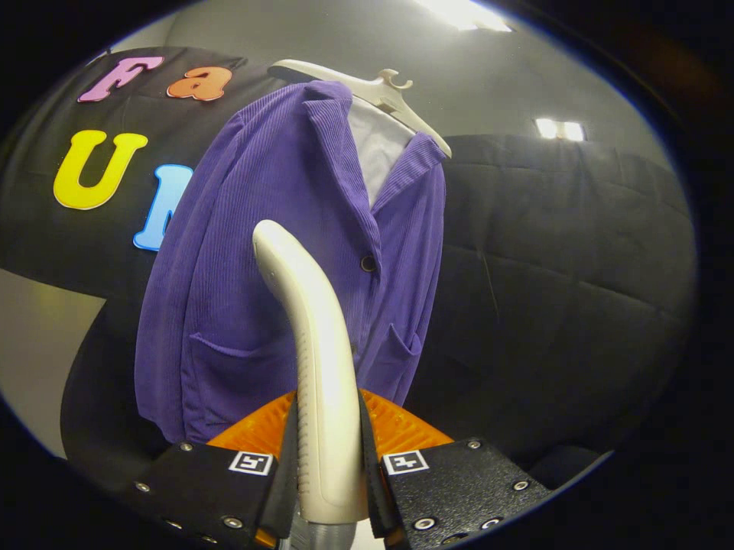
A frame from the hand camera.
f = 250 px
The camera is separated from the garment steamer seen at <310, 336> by 0.12 m.
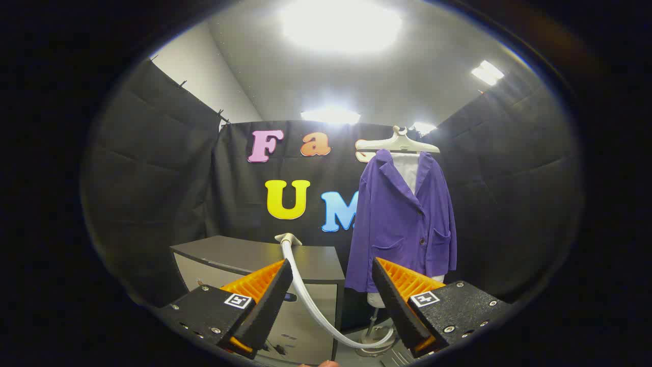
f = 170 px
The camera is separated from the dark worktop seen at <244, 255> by 0.43 m.
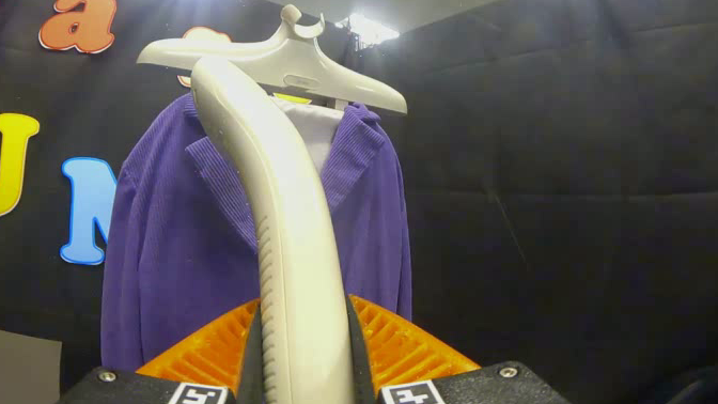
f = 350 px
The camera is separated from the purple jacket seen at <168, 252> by 0.30 m.
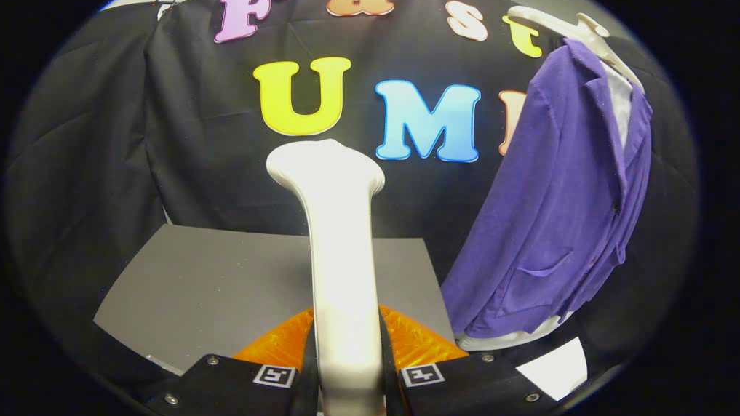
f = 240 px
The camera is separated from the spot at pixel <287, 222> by 0.83 m.
